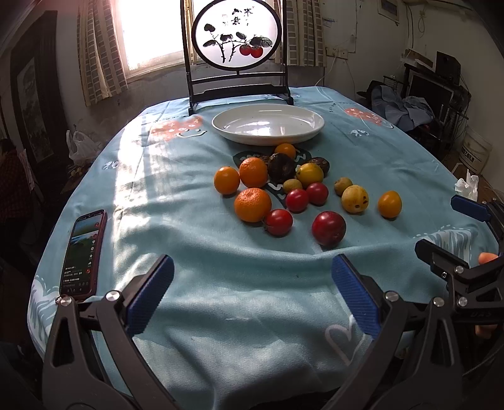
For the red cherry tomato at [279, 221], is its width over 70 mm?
nope
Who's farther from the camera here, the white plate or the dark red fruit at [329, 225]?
white plate
